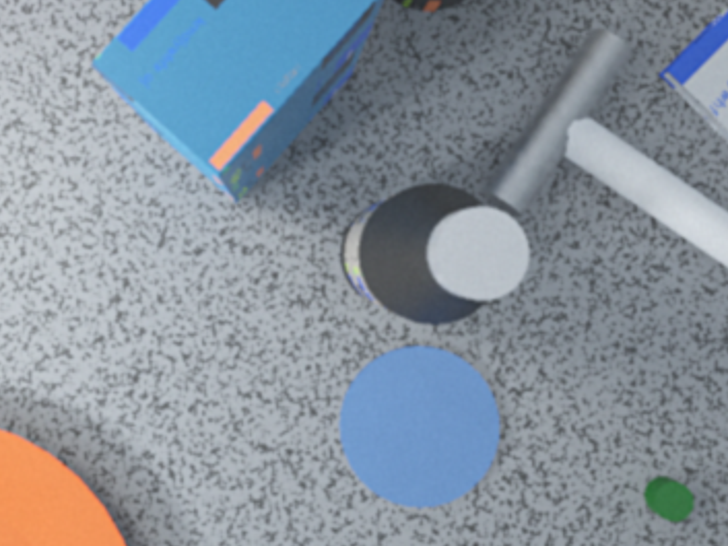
**Question:** Estimate depth: the point at <161, 54>.
**Answer:** 35.0 centimetres.

**Question:** Can you tell if the point at <679, 446> is closer to the camera than the point at <382, 240>? Write 1 for yes and 0 for no.
**Answer:** 0

**Question:** What depth would a depth sensor at the camera report for the point at <382, 99>?
**Answer:** 53.9 centimetres.

**Question:** Can you tell how far the point at <413, 227> is from the camera?
**Answer:** 36.6 centimetres.

**Question:** What's the distance from my viewpoint to the point at <368, 388>?
**Answer:** 53.7 centimetres.

**Question:** How far from the camera would you say the point at <462, 369> is?
**Answer:** 54.2 centimetres.

**Question:** how far away is the point at <368, 388> from the point at <679, 446>
**Answer:** 17.8 centimetres.

